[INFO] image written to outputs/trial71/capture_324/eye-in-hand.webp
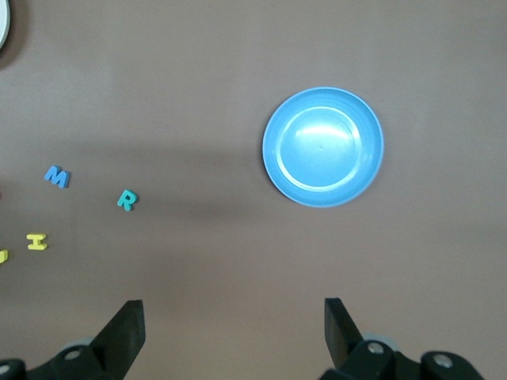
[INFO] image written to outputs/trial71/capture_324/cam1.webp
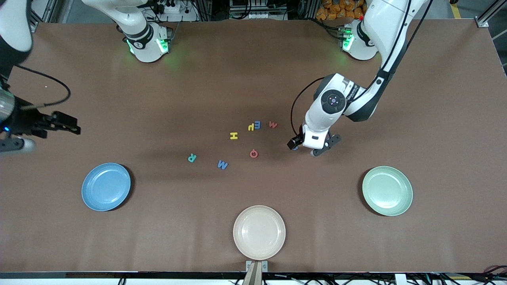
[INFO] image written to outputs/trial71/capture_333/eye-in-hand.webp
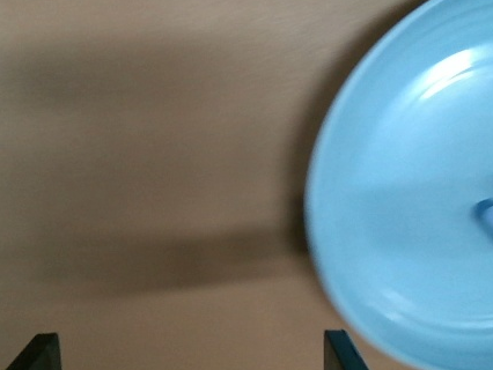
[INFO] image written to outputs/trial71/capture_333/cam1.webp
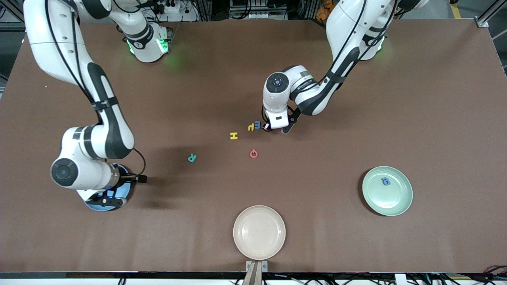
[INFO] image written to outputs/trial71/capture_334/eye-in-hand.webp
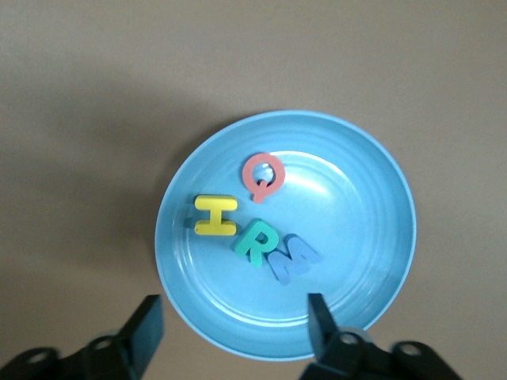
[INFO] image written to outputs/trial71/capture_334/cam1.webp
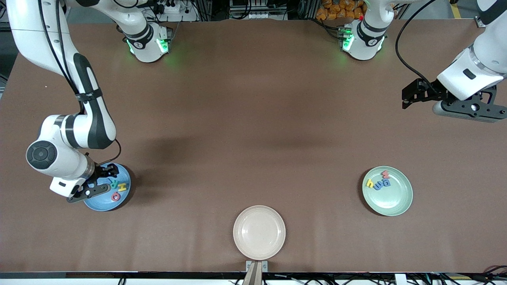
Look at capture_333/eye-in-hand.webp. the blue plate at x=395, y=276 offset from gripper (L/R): right: 10 centimetres
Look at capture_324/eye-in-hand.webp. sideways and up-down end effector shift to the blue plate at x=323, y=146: right: 13 centimetres, then up: 9 centimetres
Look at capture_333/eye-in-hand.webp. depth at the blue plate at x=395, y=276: 23 centimetres
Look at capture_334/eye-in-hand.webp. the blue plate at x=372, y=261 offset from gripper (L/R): right: 11 centimetres
